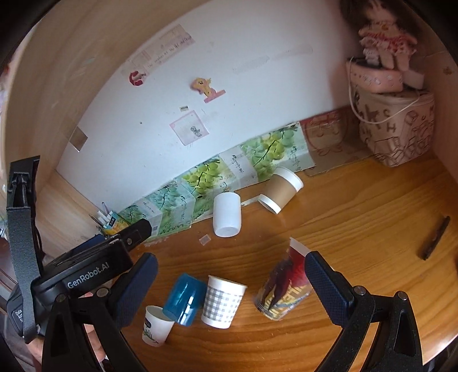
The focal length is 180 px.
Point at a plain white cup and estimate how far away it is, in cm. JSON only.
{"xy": [226, 204], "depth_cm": 38.5}
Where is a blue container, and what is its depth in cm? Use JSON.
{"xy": [186, 296], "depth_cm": 29.6}
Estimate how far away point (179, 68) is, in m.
0.267
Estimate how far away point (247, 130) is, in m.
0.383
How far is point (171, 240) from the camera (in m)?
0.495
